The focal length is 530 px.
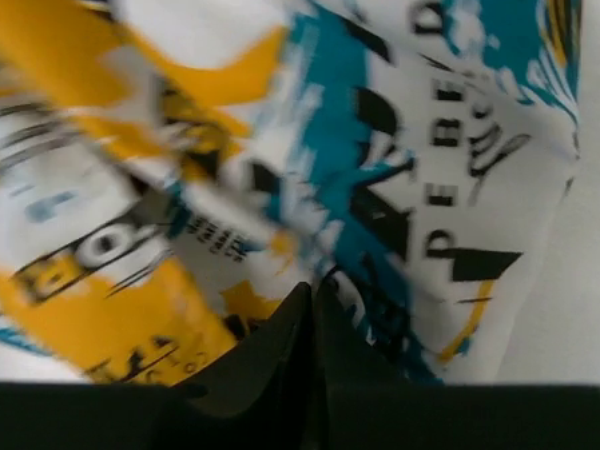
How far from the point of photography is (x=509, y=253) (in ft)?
0.423

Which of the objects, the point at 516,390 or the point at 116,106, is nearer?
the point at 516,390

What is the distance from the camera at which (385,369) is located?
0.086m

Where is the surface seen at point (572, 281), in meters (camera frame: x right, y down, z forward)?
(0.077, 0.016, 0.141)

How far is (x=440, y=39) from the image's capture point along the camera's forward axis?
11.4cm

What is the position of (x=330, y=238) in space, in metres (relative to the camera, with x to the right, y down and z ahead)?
(0.008, 0.003, 0.132)

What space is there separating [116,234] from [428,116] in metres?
0.086

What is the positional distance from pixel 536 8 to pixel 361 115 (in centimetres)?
4.4

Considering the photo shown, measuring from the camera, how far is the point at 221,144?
0.135 m

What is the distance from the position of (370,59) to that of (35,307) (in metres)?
0.112

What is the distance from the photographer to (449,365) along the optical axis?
0.455 ft

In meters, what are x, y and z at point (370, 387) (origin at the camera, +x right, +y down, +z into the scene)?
(0.005, 0.011, 0.034)

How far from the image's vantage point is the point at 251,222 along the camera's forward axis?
5.40 inches

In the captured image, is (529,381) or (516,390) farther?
(529,381)

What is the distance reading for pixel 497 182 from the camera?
12.2 centimetres

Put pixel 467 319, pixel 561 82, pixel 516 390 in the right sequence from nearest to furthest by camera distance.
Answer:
pixel 516 390
pixel 561 82
pixel 467 319

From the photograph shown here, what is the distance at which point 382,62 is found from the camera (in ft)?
0.388

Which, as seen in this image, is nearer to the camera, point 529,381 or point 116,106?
point 116,106

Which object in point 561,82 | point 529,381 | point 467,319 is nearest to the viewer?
point 561,82

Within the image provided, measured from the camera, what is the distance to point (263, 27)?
0.123 metres

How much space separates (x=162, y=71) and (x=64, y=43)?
0.025 metres

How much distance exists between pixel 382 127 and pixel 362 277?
0.124ft
